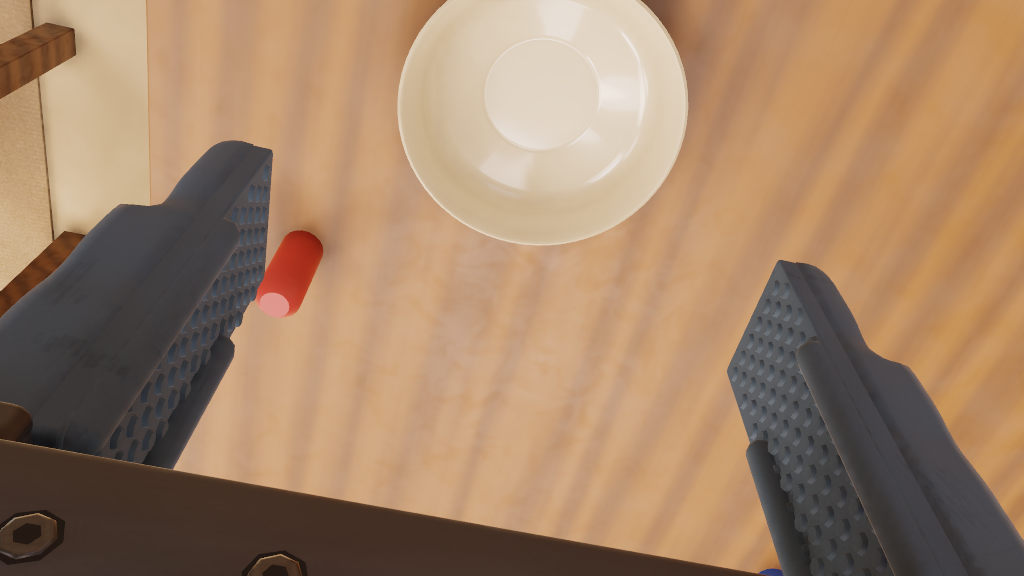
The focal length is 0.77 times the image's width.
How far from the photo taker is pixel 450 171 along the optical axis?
1.767ft

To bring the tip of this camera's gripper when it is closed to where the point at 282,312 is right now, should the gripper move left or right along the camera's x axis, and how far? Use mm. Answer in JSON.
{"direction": "left", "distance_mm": 157}

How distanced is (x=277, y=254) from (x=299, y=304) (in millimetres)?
47

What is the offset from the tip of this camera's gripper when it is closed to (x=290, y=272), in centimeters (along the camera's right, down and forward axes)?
(-15.4, -0.7, 39.4)

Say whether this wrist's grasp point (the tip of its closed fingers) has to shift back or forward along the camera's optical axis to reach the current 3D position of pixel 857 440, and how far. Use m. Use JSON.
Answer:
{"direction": "back", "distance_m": 0.045}

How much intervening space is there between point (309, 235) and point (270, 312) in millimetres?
78

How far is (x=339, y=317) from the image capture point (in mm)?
637

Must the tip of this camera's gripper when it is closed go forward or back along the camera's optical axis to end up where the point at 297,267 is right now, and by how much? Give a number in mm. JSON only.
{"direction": "forward", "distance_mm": 403}

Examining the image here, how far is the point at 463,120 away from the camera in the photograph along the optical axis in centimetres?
53.4

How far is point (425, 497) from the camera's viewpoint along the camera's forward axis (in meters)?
0.744

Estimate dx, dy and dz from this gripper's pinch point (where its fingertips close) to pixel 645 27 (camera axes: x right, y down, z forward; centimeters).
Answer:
(7.9, -15.2, 32.2)

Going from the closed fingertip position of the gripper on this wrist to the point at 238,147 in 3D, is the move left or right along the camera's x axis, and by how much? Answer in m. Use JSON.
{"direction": "left", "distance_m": 0.048}

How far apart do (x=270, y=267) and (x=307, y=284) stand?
28 millimetres

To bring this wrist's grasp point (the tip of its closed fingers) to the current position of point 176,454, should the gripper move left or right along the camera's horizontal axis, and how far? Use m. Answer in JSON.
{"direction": "left", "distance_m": 0.047}

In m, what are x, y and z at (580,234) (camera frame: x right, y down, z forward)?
(0.046, -0.036, 0.537)

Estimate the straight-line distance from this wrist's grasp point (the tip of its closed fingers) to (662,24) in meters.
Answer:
0.353

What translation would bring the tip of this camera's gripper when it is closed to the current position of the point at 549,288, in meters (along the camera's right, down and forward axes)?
(0.028, 0.004, 0.465)

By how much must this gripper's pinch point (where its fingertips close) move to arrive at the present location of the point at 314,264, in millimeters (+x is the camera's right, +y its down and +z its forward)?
(-145, -13, 426)

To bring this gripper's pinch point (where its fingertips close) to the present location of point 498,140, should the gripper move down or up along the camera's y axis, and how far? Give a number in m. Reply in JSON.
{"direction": "up", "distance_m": 0.097}

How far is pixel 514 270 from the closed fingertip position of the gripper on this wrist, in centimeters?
45.7
